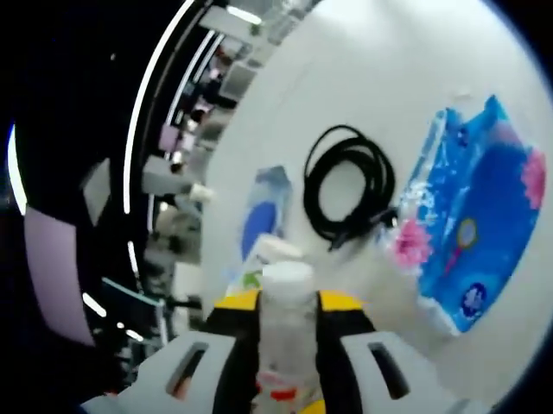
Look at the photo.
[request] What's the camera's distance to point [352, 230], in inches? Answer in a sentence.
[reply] From where the picture was taken, point [352, 230] is about 5.6 inches away.
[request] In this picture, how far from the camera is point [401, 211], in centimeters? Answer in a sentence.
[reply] In this image, the depth of point [401, 211] is roughly 12.1 centimeters.
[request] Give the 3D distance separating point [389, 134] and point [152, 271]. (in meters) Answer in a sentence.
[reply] A string stretched from point [389, 134] to point [152, 271] would measure 5.359 meters.
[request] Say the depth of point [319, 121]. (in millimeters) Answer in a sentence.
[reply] The depth of point [319, 121] is 238 millimeters.
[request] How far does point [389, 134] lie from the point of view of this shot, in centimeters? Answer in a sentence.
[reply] The range from the camera to point [389, 134] is 14.3 centimeters.
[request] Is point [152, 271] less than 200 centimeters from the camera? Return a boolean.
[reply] false
